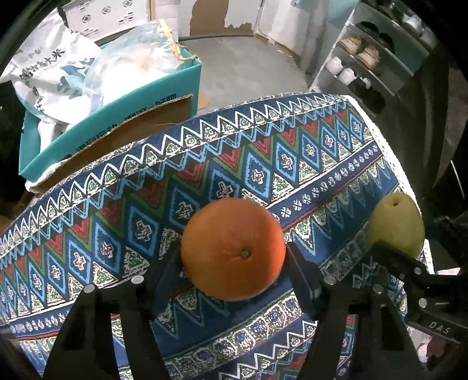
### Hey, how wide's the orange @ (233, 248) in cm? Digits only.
6

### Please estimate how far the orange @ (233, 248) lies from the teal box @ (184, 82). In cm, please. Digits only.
27

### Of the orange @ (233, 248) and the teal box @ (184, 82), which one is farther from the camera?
teal box

